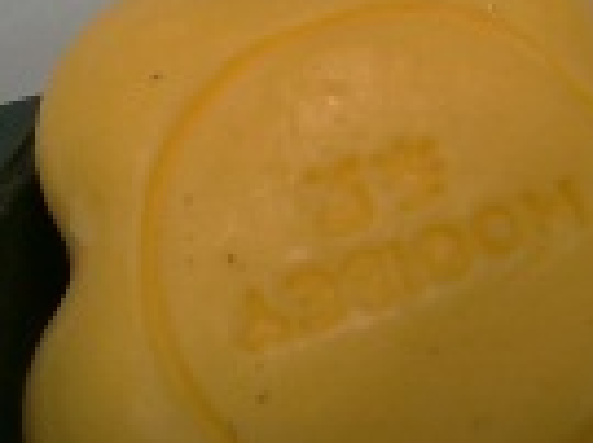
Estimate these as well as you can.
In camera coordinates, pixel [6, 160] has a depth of 0.080 metres.
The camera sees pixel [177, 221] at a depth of 0.063 metres.
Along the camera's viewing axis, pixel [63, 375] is 0.066 metres out.
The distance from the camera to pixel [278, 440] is 0.061 metres.
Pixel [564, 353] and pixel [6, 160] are 0.047 metres apart.
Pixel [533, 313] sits 0.063 metres from the camera.
